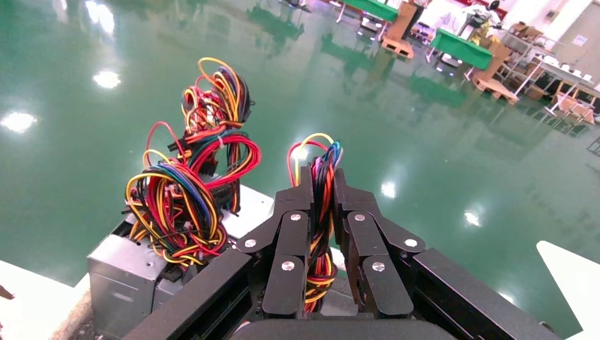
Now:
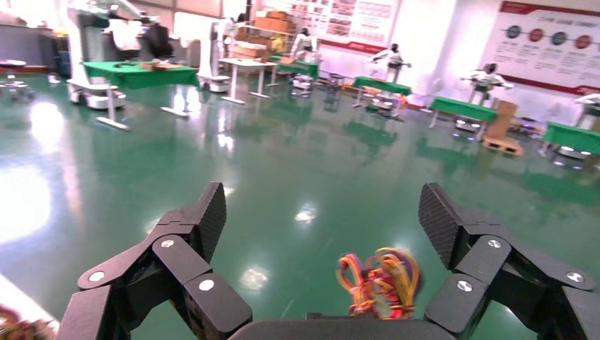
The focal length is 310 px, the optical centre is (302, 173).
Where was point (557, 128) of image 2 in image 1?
[443, 35]
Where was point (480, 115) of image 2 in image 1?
[383, 14]
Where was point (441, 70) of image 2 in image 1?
out of view
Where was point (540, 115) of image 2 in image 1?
[434, 22]
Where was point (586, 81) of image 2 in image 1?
out of view
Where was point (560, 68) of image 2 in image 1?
out of view
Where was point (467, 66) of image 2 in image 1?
out of view
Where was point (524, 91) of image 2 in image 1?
out of view
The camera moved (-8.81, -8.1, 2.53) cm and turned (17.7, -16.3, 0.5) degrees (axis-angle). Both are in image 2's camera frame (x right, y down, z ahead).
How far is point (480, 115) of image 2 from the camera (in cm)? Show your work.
Same point in image 1: (383, 14)
Lens distortion: small
With the camera's turn undone = (383, 14) rotated by (-17.7, 16.3, -0.5) degrees = (472, 110)
Disparity in x = 472 − 480 = -8 px, too small to triangulate
Estimated depth ≈ 465.2 cm
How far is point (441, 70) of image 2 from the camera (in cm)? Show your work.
Same point in image 1: out of view, so can't triangulate
Estimated depth ≈ 577.6 cm
